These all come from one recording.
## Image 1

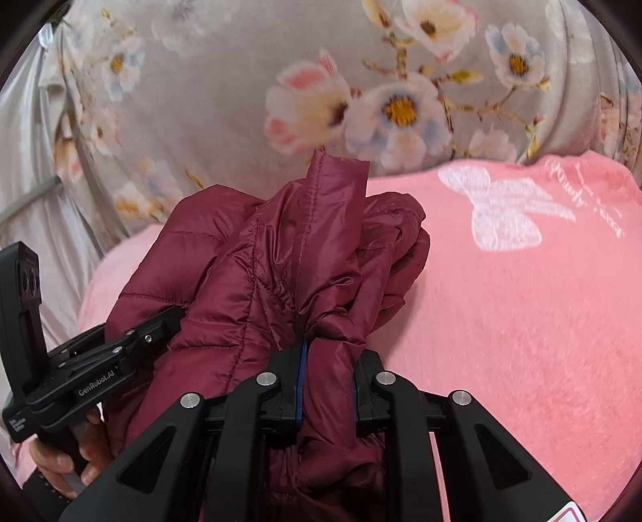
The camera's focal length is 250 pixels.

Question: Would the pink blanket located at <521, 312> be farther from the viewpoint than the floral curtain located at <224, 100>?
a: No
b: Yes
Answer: a

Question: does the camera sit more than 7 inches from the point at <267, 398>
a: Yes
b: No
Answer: b

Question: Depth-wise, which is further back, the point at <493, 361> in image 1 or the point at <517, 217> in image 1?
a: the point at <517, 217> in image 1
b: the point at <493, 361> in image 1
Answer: a

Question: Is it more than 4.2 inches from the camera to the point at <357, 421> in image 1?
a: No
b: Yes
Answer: a

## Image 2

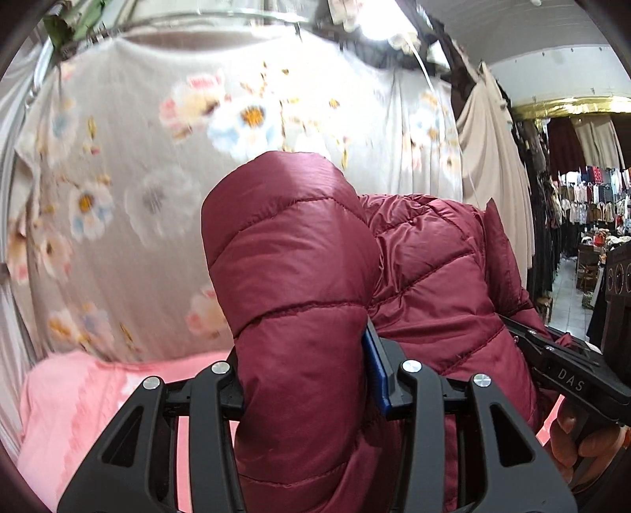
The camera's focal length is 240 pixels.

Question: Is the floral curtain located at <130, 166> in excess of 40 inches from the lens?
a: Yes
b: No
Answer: b

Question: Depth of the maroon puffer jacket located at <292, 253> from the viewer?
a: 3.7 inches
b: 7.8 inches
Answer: a

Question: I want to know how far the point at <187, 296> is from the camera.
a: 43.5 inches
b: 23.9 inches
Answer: b

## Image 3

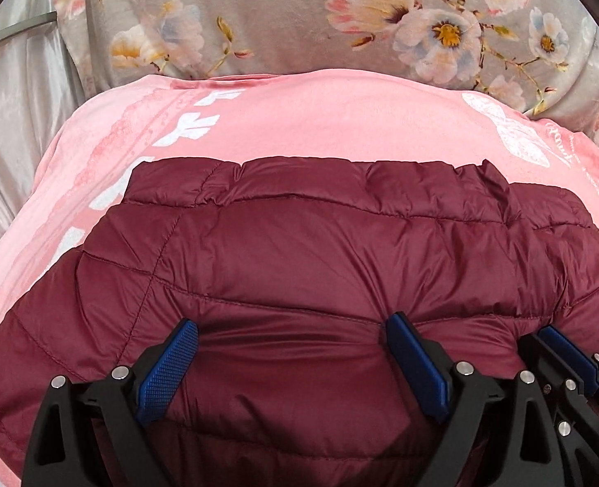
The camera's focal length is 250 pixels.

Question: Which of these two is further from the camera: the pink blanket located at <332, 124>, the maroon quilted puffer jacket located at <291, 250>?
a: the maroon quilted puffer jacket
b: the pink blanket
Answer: b

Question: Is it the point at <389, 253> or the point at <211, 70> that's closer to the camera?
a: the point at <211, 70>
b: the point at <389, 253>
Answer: b

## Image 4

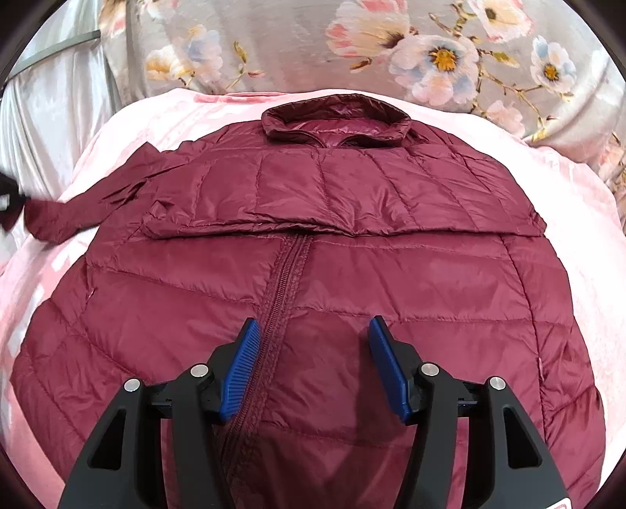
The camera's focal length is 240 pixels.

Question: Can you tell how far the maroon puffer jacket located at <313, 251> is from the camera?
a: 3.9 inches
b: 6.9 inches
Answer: b

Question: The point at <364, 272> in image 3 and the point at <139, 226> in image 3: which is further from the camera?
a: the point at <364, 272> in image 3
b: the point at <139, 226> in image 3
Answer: b

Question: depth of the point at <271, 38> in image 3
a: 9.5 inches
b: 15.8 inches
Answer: b

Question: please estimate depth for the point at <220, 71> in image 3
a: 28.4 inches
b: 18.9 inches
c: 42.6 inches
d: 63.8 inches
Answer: b

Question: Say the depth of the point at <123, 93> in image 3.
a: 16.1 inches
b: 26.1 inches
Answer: a

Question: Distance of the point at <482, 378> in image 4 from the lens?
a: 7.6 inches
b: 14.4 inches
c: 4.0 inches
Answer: c

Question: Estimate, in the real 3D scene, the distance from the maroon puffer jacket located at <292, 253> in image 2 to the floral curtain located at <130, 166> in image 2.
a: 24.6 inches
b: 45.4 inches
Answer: a

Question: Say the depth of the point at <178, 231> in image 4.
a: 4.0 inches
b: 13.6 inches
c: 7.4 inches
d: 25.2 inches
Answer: c

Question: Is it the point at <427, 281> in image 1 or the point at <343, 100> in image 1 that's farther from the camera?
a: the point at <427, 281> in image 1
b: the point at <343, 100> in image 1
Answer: b

